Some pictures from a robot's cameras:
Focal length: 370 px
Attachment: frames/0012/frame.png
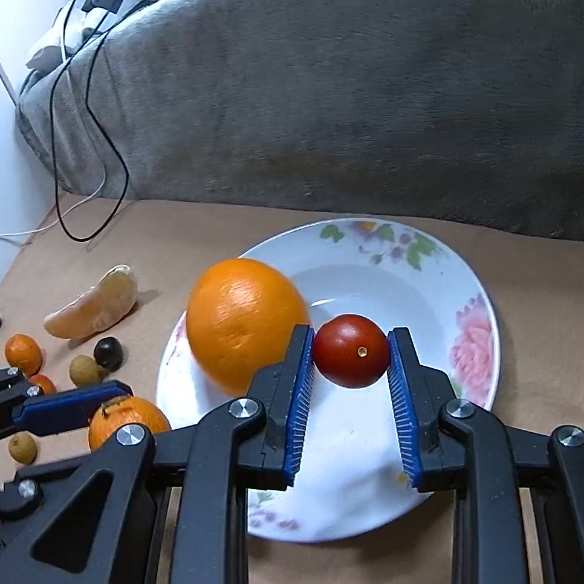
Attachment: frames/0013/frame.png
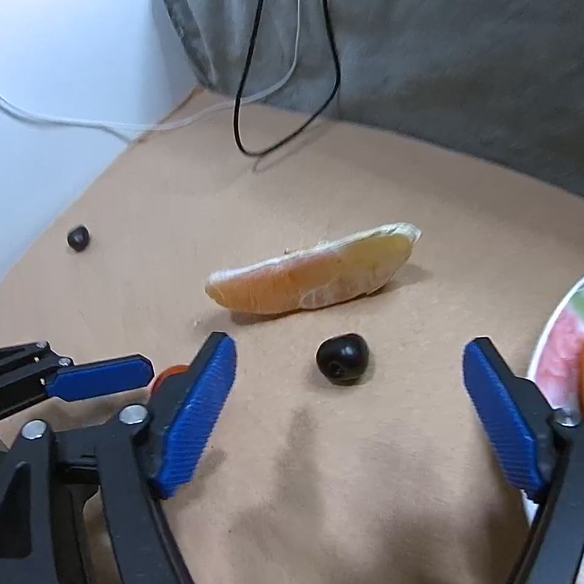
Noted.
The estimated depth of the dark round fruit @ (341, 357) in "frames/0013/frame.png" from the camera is 158mm.
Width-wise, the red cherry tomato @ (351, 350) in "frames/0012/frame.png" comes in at 24mm.
